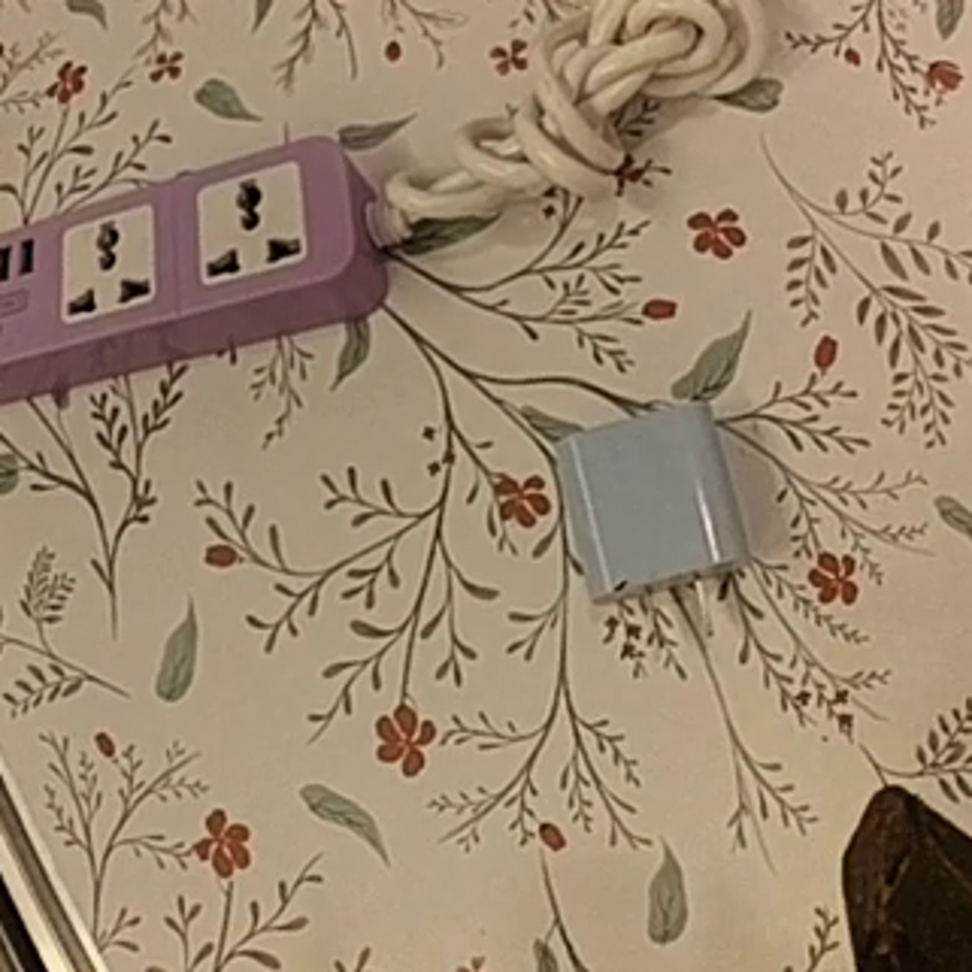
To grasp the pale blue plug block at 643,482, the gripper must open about 4 centimeters.
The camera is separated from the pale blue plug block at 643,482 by 25 centimeters.
